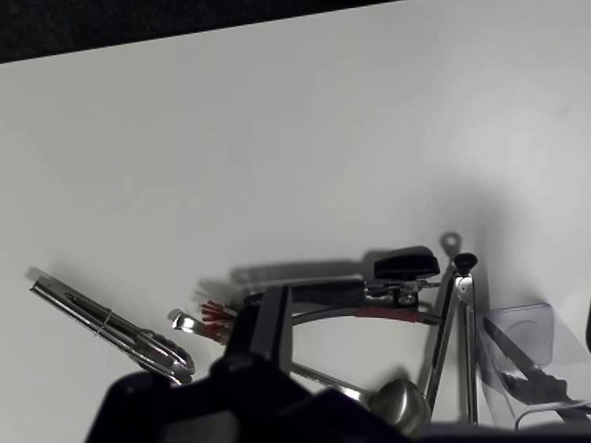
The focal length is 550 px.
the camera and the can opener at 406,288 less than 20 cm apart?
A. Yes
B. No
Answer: B. No
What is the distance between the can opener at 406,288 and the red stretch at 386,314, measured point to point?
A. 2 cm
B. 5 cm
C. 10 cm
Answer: B. 5 cm
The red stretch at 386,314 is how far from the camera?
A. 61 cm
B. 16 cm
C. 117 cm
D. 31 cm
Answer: A. 61 cm
